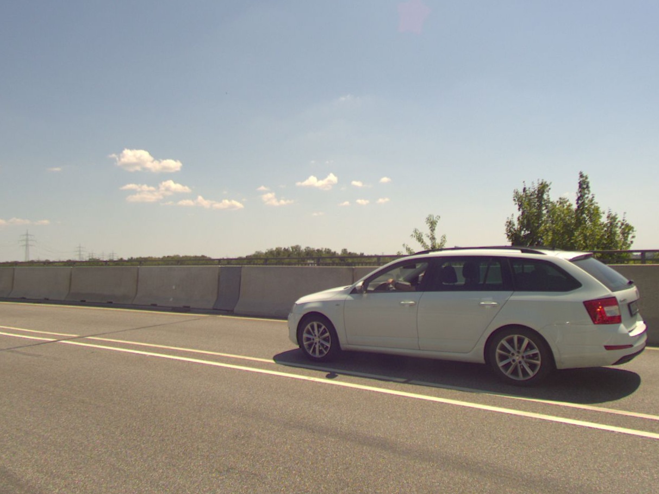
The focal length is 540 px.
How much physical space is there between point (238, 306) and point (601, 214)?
9.43 metres

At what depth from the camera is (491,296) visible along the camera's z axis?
5935mm

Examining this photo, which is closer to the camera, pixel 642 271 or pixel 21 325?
pixel 642 271

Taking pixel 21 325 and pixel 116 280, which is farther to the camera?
pixel 116 280

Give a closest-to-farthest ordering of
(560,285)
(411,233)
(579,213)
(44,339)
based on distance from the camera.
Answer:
(560,285) < (44,339) < (579,213) < (411,233)

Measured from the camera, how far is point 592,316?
5.32 m

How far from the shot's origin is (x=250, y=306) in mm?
13256

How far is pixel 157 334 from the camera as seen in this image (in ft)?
33.6

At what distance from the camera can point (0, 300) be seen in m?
19.8

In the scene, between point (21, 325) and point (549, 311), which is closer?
point (549, 311)

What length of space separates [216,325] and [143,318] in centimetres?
281

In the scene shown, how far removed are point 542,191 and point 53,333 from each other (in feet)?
39.0

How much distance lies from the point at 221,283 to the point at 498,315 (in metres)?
9.48

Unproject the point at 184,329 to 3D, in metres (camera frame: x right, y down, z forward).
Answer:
(-2.95, 1.61, 10.95)

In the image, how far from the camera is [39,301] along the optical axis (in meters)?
18.6

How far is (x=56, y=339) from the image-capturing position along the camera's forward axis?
1006cm

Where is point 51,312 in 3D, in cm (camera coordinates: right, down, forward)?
(-790, 180, 1529)

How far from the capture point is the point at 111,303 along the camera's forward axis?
54.0 feet

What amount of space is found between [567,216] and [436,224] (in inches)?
162

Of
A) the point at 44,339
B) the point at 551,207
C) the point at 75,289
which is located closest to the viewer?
the point at 44,339

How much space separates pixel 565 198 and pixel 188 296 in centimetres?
1011

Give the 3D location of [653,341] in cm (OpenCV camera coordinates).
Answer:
(299, 85, 506)

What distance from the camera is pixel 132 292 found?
16.3 metres
